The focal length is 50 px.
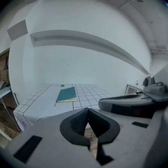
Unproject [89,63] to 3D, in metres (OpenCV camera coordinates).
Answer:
(0.079, -0.335, 0.756)

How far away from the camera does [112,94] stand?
43.16 inches

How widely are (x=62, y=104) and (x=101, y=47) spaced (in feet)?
3.256

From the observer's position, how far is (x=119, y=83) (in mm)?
1068

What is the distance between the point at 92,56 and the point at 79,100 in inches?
27.44

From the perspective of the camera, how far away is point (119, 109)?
61 mm

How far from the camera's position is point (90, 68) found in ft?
2.575

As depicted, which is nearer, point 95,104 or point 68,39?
point 95,104

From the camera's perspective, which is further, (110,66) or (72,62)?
(110,66)

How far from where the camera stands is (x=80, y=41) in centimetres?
62.4

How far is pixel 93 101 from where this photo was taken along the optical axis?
36.1 cm

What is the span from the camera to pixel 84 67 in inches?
29.97

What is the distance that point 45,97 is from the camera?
354 millimetres

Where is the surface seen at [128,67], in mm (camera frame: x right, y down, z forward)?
(1217, -468, 1015)

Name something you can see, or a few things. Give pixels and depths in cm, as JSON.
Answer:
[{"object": "notebook", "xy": [66, 94], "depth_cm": 39.4}]

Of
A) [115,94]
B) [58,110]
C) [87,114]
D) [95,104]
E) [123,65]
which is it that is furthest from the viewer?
[115,94]

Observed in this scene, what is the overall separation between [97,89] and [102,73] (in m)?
0.398

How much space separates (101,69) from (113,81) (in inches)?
17.55
